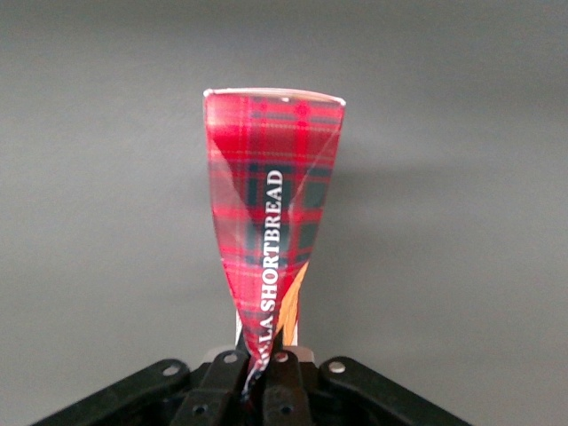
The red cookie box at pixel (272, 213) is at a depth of 0.10 m.
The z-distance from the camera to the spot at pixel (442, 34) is 0.28 m.
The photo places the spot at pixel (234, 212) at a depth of 0.11 m.
